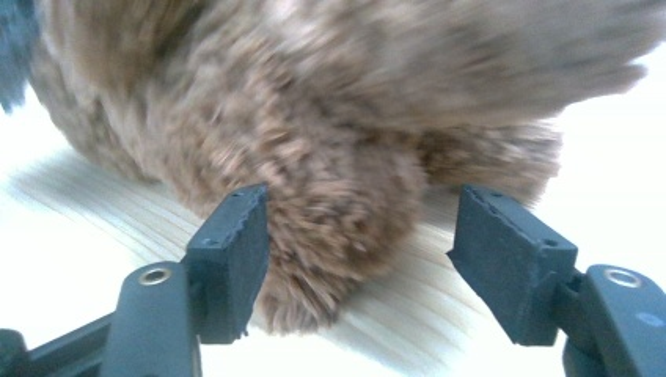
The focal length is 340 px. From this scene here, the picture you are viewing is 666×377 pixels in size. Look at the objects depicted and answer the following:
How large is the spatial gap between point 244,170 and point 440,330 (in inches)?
4.06

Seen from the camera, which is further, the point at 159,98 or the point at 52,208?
the point at 52,208

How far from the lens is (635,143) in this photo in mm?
231

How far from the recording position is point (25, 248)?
0.18 meters

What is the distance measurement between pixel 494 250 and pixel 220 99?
82 mm

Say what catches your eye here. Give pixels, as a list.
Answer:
- plush limb (338, 228)

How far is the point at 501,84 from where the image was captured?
0.07m

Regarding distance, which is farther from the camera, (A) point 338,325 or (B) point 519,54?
(A) point 338,325

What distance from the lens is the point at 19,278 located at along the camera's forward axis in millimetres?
169

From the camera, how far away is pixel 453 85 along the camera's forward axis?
0.07 metres

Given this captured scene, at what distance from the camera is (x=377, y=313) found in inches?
5.76

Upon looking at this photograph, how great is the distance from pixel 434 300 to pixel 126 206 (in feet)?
0.60

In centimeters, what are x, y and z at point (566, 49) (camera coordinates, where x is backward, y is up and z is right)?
(-6.6, 2.7, 4.6)

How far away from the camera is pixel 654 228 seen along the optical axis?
0.17 m

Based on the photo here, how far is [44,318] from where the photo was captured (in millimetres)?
152

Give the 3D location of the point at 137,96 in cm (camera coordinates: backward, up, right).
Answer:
(-12.7, 3.4, -7.3)

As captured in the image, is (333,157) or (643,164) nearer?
(333,157)

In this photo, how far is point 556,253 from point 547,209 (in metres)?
0.14
